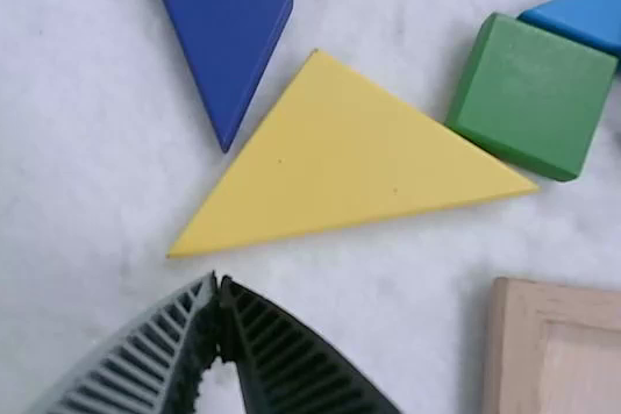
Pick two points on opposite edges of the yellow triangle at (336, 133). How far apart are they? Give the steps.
Actual span ≈ 4.6 cm
Edges: (321, 51), (353, 226)
Span in pixels = √((353 - 321)² + (226 - 51)²) = 178 px
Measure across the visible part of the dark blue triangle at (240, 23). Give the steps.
Actual span ≈ 3.1 cm
Edges: (182, 47), (292, 3)
Span in pixels = √((292 - 182)² + (47 - 3)²) = 118 px
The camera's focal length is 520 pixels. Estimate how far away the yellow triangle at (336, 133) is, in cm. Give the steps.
Distance = focal length × actual span / span in pixels = 520 × 4.6 / 178 = 13.4 cm
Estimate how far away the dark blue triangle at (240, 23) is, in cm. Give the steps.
Distance = focal length × actual span / span in pixels = 520 × 3.1 / 118 = 13.7 cm
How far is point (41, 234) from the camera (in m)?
0.14
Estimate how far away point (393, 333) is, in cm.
13.2
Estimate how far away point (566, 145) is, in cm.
12.8
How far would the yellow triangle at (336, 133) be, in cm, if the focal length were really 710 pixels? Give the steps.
Distance = focal length × actual span / span in pixels = 710 × 4.6 / 178 = 18.3 cm
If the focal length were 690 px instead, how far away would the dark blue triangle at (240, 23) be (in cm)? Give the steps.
Distance = focal length × actual span / span in pixels = 690 × 3.1 / 118 = 18.1 cm
